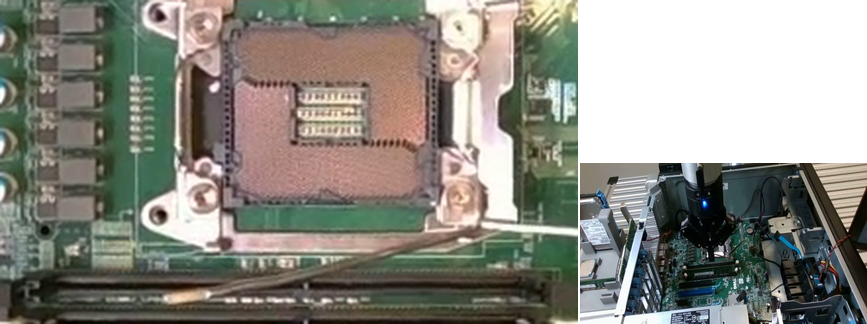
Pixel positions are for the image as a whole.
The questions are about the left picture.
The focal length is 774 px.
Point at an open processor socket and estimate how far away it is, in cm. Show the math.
Location: (314, 112)
Opposite edges: (177, 115), (496, 115)
Apparent size = 496 - 177 = 319 px
True size: about 8.5 cm
Distance = focal length * true size / apparent size = 774 * 8.5 / 319 = 20.6 cm
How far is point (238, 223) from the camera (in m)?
0.21
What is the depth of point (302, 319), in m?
0.21
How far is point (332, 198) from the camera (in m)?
0.21
